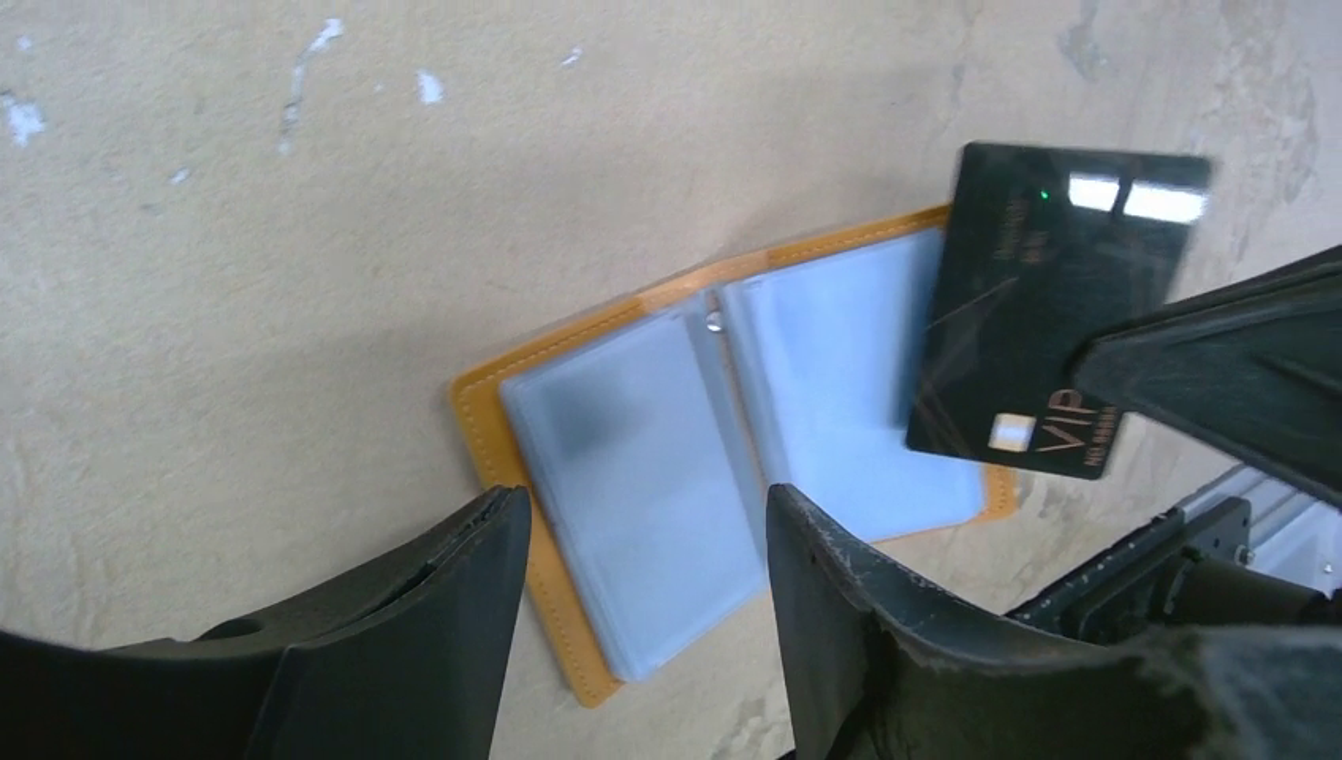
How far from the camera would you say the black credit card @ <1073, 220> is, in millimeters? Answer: Roughly 158 millimeters.
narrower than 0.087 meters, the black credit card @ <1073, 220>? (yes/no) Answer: Yes.
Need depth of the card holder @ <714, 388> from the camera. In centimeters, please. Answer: Roughly 19.4 centimeters.
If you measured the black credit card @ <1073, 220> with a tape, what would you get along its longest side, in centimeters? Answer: Roughly 8.3 centimeters.
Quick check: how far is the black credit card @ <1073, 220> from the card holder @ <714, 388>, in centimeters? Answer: Roughly 9.8 centimeters.
